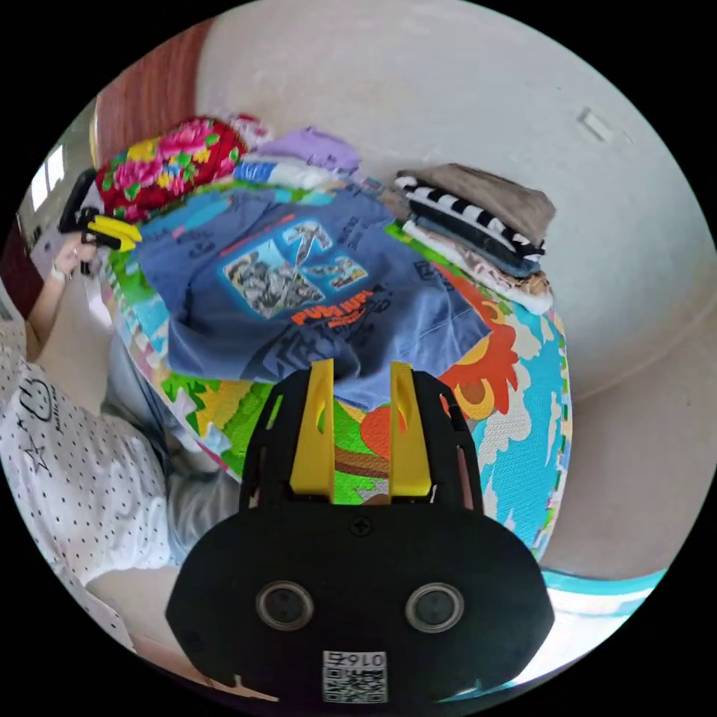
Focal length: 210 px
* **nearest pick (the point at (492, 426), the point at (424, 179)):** The point at (492, 426).
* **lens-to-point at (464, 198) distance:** 41.4 cm.
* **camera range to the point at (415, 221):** 54.1 cm.
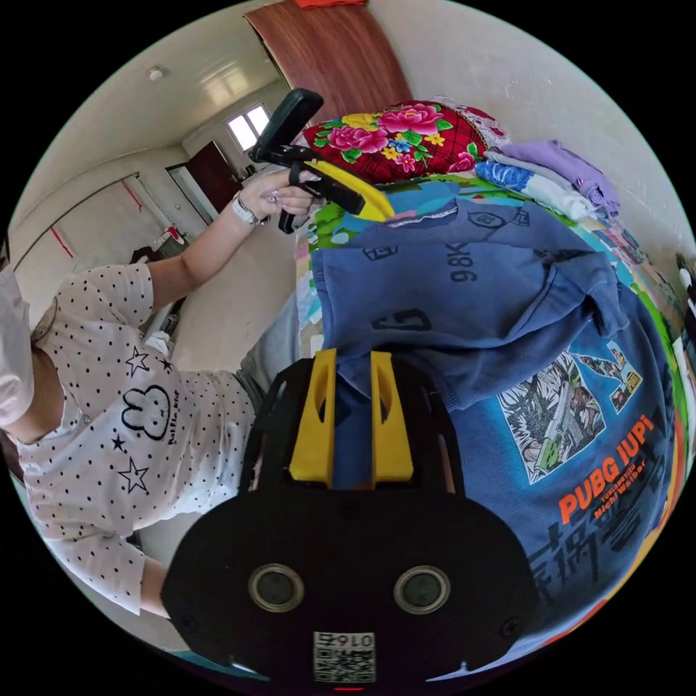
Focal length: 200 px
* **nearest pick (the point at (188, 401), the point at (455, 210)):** The point at (188, 401).
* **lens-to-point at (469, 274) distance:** 25.2 cm.
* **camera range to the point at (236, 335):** 162.9 cm.
